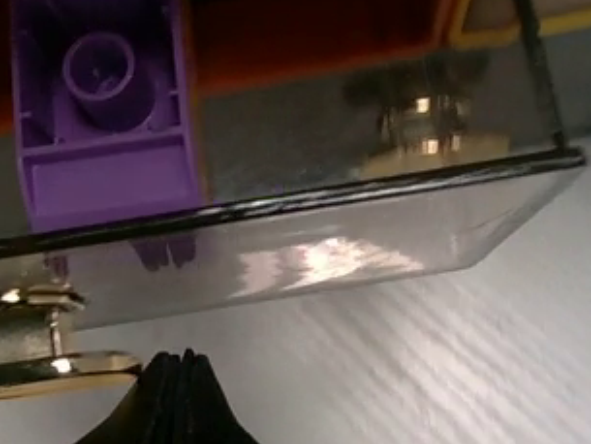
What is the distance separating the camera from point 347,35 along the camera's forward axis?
0.157m

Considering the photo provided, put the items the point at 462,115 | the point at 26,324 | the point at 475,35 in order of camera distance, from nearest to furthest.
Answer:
the point at 26,324 → the point at 475,35 → the point at 462,115

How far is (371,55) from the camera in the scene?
0.514 feet

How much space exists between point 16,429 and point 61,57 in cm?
13.5

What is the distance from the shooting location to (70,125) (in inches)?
5.53

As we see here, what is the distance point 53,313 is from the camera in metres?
0.124

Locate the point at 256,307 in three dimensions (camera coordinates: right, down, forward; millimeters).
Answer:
(-12, 26, 233)

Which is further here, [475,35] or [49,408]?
[49,408]

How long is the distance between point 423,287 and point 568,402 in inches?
2.06

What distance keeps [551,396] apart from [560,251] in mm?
43

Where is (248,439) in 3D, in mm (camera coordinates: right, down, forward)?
(-6, 29, 99)

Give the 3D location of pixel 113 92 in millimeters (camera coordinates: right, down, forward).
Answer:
(-32, -23, 133)

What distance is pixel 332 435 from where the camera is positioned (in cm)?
22.3

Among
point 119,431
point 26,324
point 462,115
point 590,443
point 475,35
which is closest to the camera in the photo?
point 119,431

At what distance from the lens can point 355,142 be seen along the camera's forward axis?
0.191 m

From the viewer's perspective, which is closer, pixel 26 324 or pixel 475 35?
pixel 26 324

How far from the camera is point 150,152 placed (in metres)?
0.137

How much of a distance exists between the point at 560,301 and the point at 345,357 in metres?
0.065

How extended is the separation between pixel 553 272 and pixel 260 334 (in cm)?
8.8

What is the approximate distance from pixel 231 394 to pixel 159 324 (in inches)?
1.23

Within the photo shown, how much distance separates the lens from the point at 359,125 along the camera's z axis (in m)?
0.186

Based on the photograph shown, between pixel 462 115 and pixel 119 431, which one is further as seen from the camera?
pixel 462 115

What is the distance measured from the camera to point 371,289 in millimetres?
233
